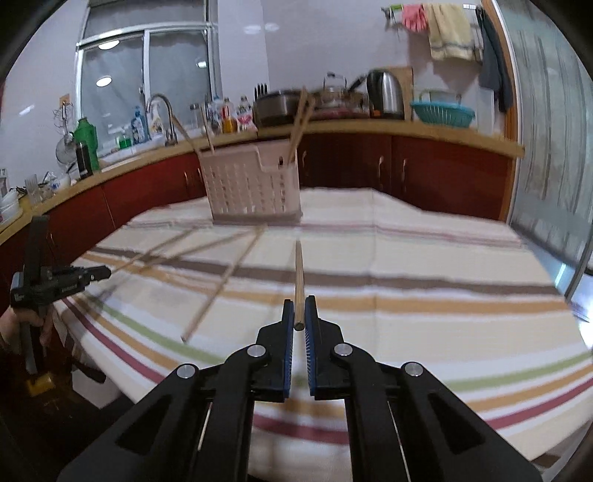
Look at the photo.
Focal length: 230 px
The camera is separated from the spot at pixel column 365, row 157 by 0.694m.
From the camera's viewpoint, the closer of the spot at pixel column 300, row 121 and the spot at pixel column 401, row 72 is the spot at pixel column 300, row 121.
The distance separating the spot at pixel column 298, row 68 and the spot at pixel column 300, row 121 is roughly 1.495m.
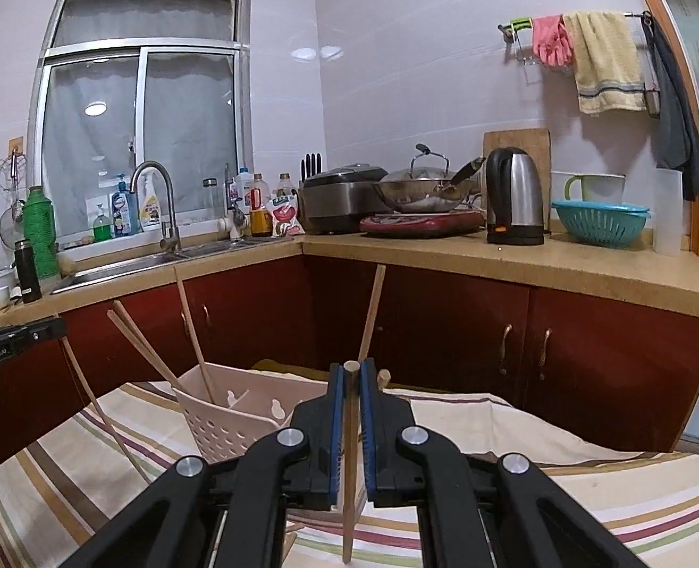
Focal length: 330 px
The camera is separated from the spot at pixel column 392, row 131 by 1.344m.
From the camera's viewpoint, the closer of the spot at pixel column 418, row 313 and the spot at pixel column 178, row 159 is the spot at pixel column 418, row 313.
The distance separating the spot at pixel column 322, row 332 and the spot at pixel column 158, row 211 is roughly 0.901m.
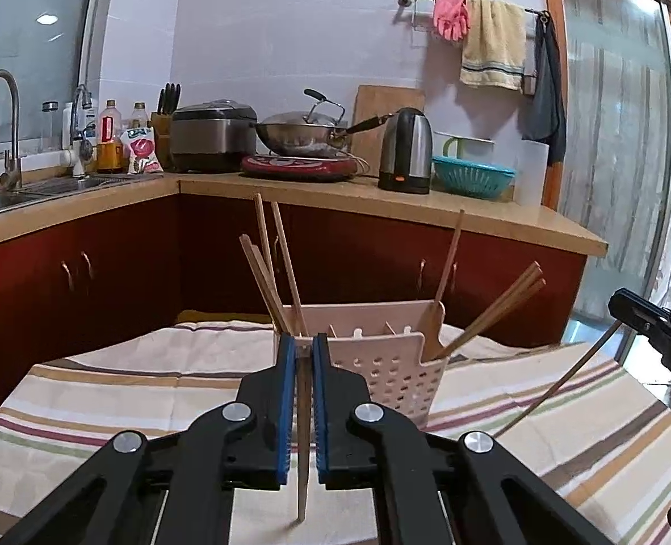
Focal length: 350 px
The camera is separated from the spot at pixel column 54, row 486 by 0.209m.
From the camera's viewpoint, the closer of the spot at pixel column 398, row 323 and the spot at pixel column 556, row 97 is the spot at pixel column 398, row 323.
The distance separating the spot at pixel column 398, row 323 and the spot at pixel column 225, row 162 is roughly 0.864m.
